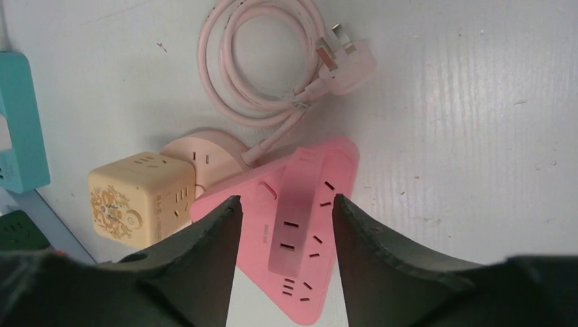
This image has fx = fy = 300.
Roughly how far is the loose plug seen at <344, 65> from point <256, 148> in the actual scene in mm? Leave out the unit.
102
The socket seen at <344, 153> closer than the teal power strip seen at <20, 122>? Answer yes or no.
yes
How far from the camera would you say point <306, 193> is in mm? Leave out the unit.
176
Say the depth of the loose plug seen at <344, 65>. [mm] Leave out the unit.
203
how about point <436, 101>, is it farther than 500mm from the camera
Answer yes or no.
no
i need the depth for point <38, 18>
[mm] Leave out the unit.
301
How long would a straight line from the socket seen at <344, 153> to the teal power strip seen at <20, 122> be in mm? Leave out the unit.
362
